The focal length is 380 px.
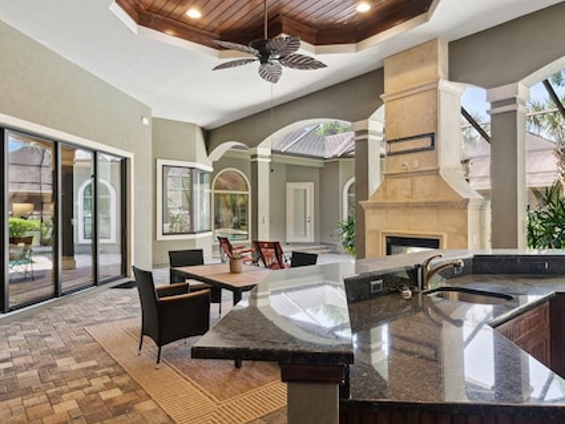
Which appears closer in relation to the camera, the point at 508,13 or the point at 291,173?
the point at 508,13

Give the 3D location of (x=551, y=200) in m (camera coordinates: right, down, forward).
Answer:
(3.07, -0.14, 4.23)

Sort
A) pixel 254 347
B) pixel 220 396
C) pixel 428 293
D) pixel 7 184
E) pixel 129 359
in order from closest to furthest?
pixel 254 347 → pixel 428 293 → pixel 220 396 → pixel 129 359 → pixel 7 184

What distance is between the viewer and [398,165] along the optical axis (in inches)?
194

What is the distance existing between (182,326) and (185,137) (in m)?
6.10

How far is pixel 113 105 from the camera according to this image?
6.28m

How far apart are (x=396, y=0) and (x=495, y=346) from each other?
384 cm

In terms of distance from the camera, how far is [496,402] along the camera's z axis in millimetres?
981

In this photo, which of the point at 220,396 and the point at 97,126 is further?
the point at 97,126

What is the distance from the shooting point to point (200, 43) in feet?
15.8

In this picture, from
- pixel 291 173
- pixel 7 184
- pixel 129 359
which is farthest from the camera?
pixel 291 173

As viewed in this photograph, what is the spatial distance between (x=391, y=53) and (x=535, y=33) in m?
1.61

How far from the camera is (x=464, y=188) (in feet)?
14.5

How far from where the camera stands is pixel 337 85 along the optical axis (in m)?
6.16

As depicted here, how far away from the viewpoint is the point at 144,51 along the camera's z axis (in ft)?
15.9

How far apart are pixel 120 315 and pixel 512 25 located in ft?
18.3

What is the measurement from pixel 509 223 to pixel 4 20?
227 inches

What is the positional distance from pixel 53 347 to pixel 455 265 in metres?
3.61

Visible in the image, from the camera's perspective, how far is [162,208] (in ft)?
27.5

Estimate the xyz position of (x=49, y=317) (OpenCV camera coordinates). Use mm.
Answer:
(-2761, 1247, 4691)

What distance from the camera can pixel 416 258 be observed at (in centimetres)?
254

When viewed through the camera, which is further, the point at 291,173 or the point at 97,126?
the point at 291,173

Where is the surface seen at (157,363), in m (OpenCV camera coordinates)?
(-1.04, 1.26, 3.26)
